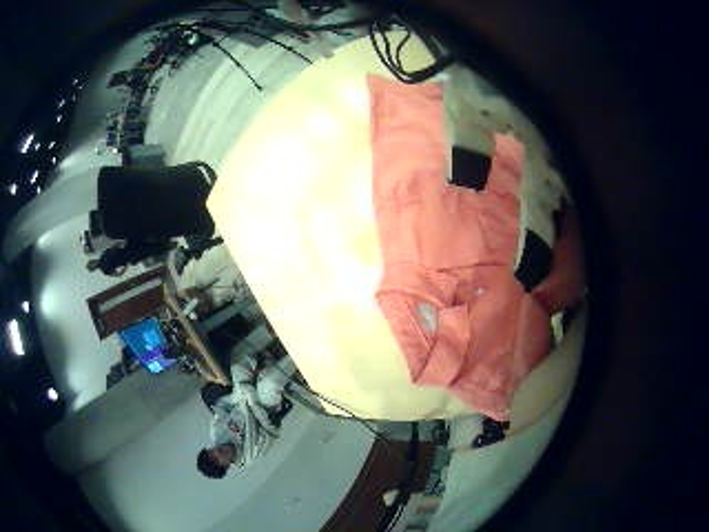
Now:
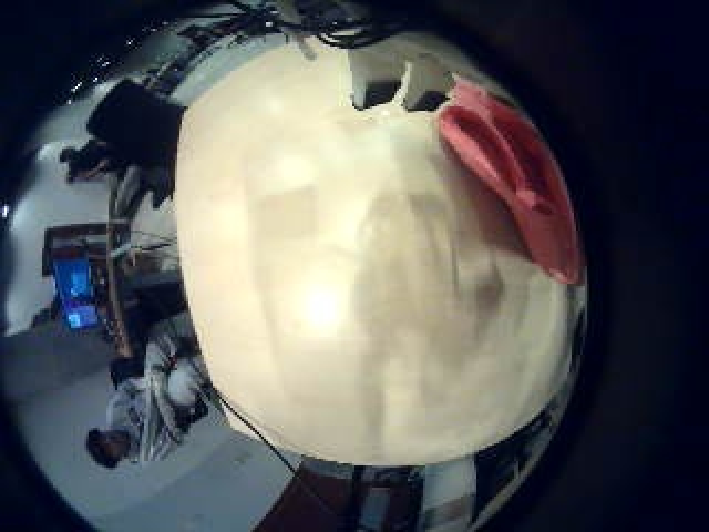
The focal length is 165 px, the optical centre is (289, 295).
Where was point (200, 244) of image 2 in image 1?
[291, 323]
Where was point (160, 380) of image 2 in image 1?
[250, 391]
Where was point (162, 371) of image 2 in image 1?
[249, 383]
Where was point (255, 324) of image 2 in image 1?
[340, 361]
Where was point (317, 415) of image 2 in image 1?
[381, 397]
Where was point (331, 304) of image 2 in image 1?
[377, 352]
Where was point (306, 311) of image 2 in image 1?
[366, 355]
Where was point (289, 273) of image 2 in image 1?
[354, 340]
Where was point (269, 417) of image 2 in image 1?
[355, 403]
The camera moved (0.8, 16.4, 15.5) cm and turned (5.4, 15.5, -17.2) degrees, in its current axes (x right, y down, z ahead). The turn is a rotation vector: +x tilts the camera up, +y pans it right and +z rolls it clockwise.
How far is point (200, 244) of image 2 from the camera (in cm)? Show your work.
Match in image 1: (291, 323)
Lens distortion: too large to triangulate
Depth: about 22.6 cm
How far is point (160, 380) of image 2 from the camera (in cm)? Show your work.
Match in image 1: (250, 391)
Lens distortion: too large to triangulate
Depth: about 81.3 cm
